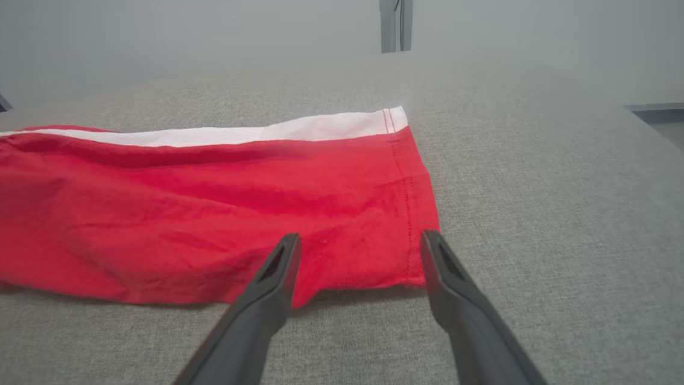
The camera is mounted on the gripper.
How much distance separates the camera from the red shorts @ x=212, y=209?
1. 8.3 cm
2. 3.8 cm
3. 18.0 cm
3

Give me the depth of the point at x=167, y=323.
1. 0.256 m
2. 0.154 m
2

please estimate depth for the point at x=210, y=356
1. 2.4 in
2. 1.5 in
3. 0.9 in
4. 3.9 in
1

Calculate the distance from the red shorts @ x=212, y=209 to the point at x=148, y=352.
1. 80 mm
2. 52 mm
1

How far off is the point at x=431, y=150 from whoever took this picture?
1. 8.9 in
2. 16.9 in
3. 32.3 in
1

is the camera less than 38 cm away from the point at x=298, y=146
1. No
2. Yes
2

